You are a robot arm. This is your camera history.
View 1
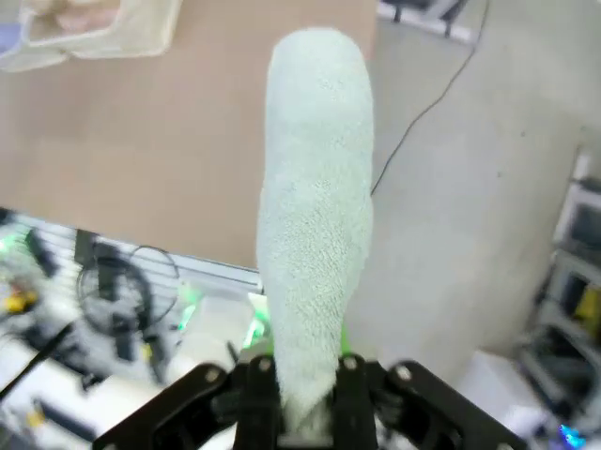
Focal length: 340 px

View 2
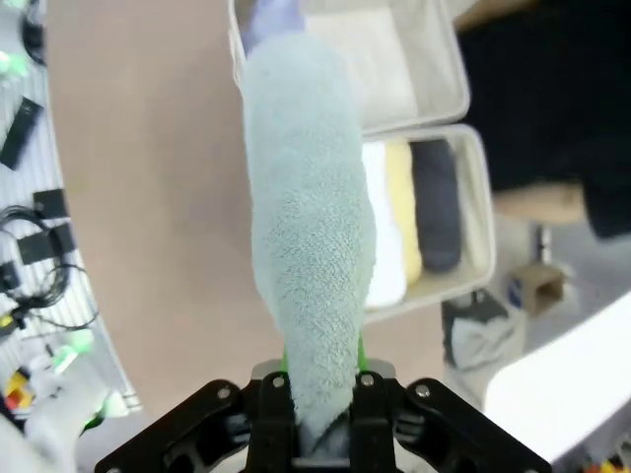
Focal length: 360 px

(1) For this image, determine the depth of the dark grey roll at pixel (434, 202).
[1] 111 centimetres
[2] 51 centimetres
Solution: 2
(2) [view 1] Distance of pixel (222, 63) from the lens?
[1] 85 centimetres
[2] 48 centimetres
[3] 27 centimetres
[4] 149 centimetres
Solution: 2
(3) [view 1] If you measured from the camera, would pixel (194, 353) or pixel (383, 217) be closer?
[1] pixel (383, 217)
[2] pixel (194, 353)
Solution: 2
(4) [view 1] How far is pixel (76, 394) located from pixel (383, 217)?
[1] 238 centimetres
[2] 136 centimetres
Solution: 2
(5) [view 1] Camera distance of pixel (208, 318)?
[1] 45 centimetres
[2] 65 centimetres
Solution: 2
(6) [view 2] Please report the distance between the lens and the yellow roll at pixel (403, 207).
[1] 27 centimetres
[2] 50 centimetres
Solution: 2
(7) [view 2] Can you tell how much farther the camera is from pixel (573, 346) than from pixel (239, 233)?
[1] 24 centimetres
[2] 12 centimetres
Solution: 1
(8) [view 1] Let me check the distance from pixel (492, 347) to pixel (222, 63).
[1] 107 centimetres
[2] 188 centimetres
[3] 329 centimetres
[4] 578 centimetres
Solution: 2
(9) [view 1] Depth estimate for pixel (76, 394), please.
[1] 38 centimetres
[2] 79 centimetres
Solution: 2
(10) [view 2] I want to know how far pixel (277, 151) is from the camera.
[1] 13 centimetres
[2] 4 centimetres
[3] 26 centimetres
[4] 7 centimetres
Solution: 1
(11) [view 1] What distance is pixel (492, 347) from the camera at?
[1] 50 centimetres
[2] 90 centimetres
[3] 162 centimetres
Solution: 3
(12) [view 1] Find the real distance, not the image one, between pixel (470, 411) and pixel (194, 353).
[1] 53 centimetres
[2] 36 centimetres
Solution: 1
